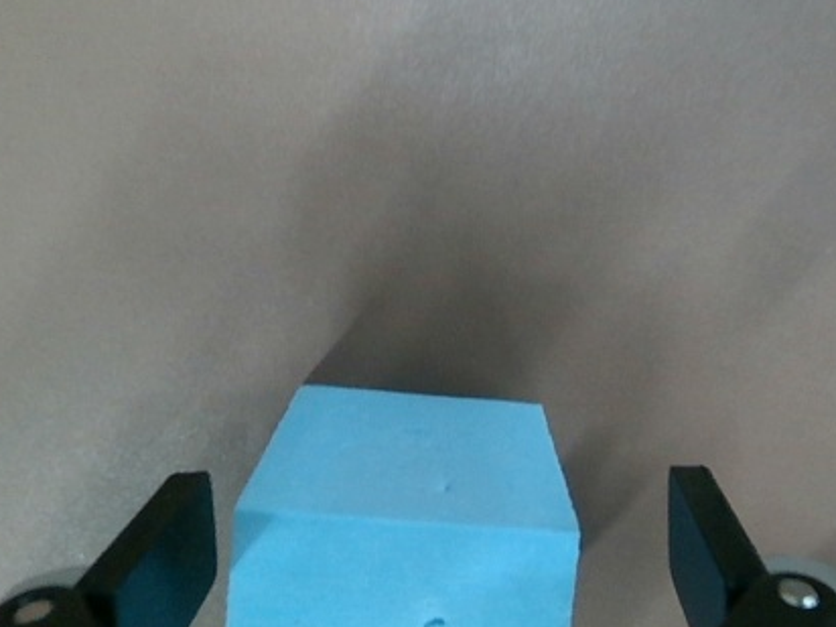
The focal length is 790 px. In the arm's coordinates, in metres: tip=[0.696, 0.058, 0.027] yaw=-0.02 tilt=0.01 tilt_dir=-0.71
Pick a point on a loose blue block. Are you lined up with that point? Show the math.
Loose blue block: pixel (410, 522)
Where the gripper would land: (442, 483)
Error right in the picture ≈ -0.003 m
Error up in the picture ≈ 0.008 m (measured in the arm's xy plane; from this camera angle, the point appears below the landing spot)
Picture right, in the arm's axes = (cos(yaw), sin(yaw)) = (cos(-0.02), sin(-0.02)) = (1.000, -0.020)
Picture up, in the arm's axes = (-sin(yaw), cos(yaw)) = (0.020, 1.000)
Move = error right × picture right + error up × picture up = -0.003 × (1.000, -0.020) + 0.008 × (0.020, 1.000) = (-0.003, 0.008) m
Goal = tip + move = (0.696, 0.058) + (-0.003, 0.008) = (0.693, 0.066) m
Distance to move = √((-0.003)² + 0.008²) = 0.009 m
Lined up (within 0.02 m)? 0.009 < 0.02, so yes
